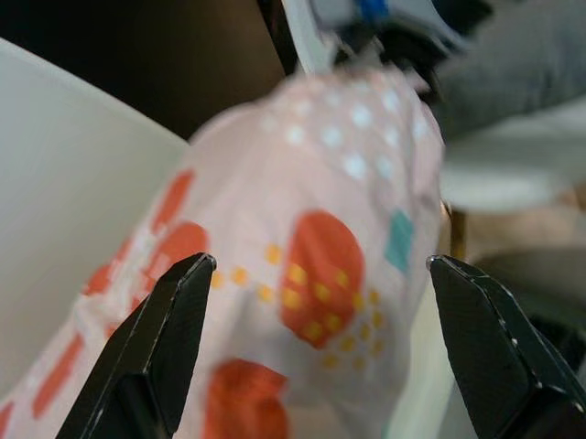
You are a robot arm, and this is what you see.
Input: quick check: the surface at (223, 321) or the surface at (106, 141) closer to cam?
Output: The surface at (223, 321).
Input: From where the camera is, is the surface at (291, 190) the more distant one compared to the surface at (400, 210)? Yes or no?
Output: No.
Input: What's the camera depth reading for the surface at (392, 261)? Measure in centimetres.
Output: 21.2 centimetres.
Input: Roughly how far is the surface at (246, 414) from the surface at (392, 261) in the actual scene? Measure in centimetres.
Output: 11.1 centimetres.
